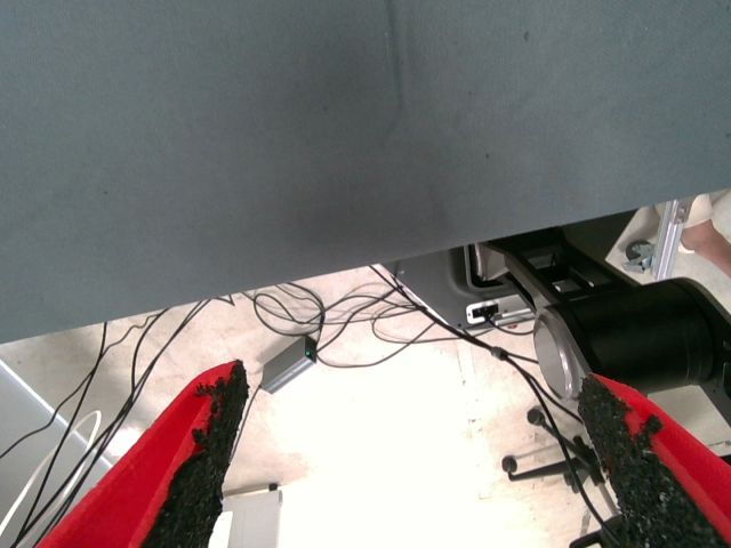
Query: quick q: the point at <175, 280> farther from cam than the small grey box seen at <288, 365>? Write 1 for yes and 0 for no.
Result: 0
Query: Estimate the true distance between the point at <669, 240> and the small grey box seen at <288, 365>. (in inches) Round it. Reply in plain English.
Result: Roughly 46 inches in a straight line.
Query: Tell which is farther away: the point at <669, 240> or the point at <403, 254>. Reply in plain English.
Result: That would be the point at <669, 240>.
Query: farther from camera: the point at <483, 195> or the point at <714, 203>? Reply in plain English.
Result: Looks like the point at <714, 203>.
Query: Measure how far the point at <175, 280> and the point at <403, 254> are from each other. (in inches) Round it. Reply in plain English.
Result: Looks like 4 inches.
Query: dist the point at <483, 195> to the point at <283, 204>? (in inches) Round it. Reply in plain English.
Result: Estimated: 3 inches.
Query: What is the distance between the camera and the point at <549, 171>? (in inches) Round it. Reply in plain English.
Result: 8 inches, roughly.
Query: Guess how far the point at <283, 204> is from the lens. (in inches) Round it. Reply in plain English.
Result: About 8 inches.
